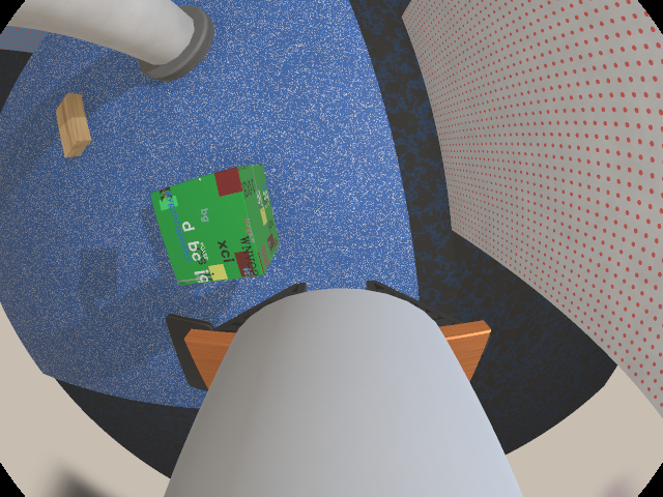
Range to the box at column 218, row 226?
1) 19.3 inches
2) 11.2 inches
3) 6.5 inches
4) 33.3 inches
3

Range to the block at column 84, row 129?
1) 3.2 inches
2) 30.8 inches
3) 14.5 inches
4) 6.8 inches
4

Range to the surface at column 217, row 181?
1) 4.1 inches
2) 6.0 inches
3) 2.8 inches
2

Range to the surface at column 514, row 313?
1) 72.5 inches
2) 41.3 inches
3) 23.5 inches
2

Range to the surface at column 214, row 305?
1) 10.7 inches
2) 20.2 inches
1

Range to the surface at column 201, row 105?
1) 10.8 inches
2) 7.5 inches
2

